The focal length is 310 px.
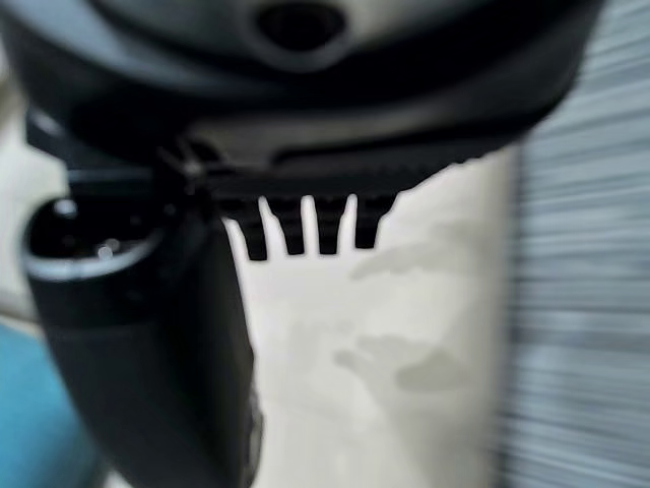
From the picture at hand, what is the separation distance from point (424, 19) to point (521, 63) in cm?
1.9

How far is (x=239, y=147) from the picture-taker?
0.185ft

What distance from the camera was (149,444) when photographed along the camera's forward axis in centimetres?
6.9

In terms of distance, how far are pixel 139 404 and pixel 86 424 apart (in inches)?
0.56

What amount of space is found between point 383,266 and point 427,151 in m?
0.227

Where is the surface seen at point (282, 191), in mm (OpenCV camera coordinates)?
(-10, -16, 76)

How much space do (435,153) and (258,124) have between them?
0.036m

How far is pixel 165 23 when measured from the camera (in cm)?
3.9

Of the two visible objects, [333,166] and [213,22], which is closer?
[213,22]

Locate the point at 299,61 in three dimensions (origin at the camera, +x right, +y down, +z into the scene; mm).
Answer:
(-4, -27, 43)

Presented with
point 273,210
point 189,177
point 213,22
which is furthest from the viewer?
point 273,210

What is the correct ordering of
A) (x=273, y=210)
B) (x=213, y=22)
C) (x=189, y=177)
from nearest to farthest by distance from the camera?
(x=213, y=22), (x=189, y=177), (x=273, y=210)

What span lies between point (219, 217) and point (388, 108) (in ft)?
0.147

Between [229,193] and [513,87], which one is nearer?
[513,87]

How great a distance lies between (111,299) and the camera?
0.053 meters

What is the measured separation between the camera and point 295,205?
0.118 m

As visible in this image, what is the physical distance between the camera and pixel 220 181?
0.067 metres

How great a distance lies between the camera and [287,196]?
3.11 inches

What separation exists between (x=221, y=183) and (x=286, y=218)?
0.058m

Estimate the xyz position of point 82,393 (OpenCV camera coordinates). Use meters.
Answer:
(-0.048, 0.028, 0.060)

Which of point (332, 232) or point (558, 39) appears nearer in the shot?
point (558, 39)

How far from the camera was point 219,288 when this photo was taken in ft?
0.232

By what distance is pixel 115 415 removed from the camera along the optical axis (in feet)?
0.207
